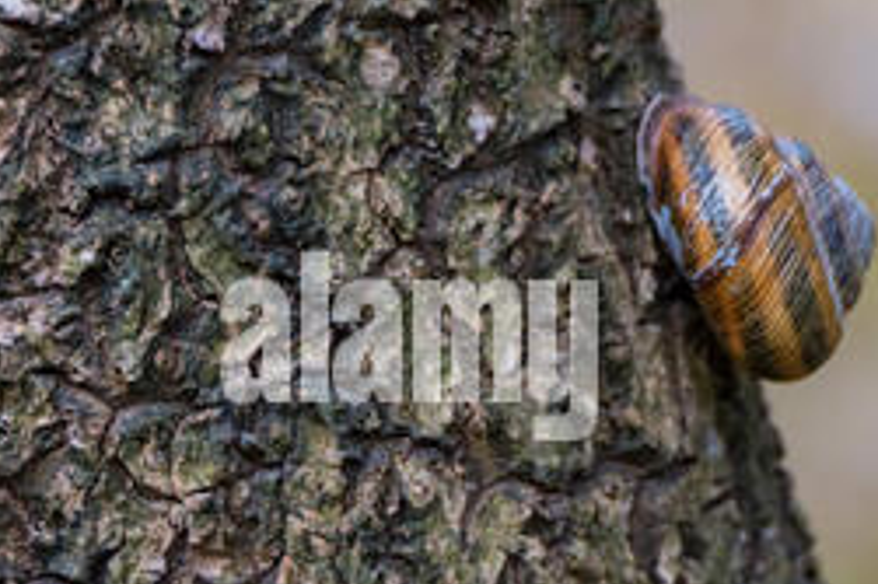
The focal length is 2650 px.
Measured along its longest side, the striped snail shell seen at (753, 232) is about 2.6 centimetres.
